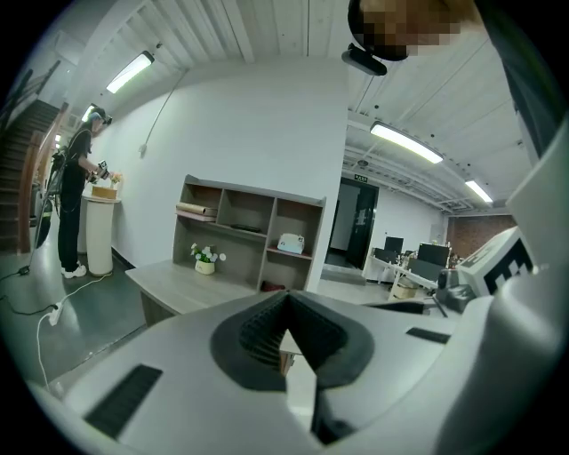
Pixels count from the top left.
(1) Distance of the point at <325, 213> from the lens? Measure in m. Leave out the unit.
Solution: 0.77
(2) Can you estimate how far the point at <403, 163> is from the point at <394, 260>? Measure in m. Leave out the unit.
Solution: 2.12
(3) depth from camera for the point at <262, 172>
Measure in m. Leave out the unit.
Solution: 0.78
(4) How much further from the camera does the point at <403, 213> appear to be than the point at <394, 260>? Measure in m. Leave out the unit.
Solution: 1.02
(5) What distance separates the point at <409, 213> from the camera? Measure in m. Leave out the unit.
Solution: 3.37
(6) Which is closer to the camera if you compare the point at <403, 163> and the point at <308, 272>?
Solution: point at <308, 272>
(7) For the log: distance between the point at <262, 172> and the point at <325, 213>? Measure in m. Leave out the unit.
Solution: 0.46
